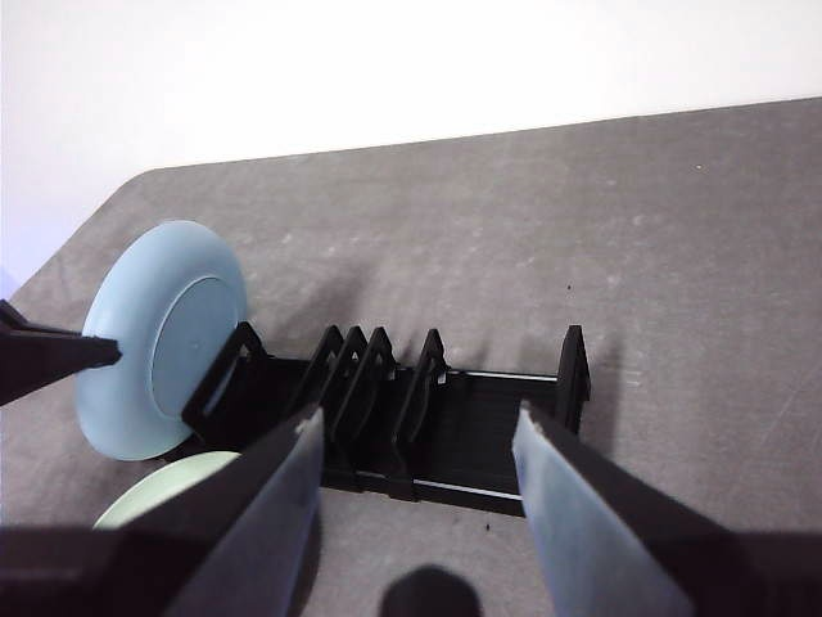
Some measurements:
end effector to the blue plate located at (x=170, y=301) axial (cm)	29
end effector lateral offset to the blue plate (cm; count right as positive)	-19
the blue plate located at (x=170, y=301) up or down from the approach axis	down
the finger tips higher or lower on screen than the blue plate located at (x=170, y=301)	lower
